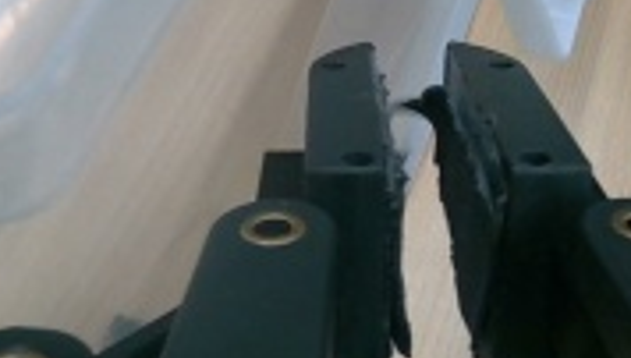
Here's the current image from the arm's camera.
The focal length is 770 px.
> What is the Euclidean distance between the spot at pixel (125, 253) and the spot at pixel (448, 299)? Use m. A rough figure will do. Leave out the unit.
0.09
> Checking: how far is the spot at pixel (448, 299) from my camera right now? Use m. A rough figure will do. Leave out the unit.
0.22
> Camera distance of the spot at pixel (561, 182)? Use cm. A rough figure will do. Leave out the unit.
8
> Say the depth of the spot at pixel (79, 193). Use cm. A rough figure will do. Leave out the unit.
21
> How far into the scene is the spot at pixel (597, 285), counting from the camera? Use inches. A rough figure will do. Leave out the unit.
3
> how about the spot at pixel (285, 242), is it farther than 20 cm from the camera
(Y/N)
N
